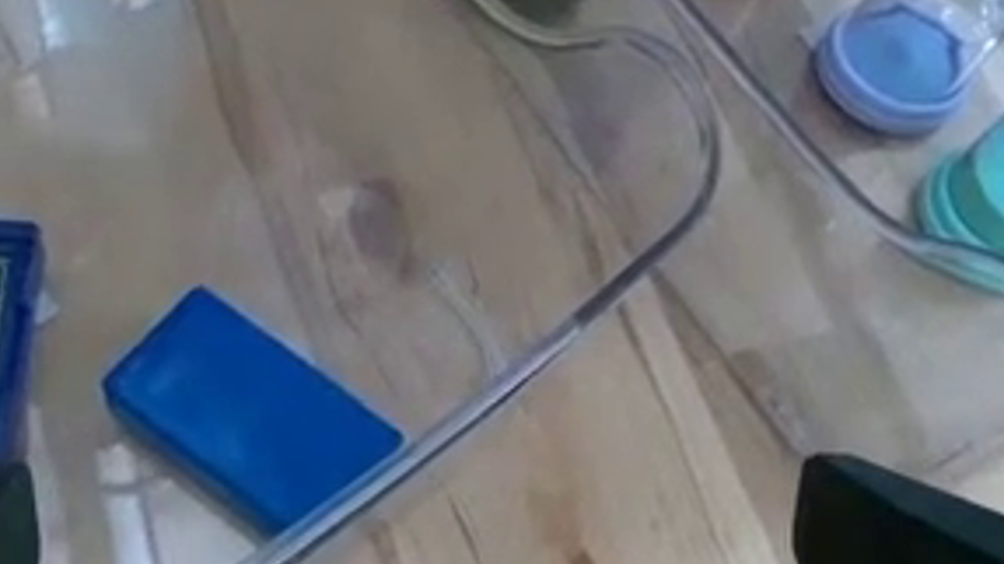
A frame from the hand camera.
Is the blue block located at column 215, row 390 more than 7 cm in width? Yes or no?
no
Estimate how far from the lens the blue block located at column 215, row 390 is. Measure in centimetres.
~25.7 cm
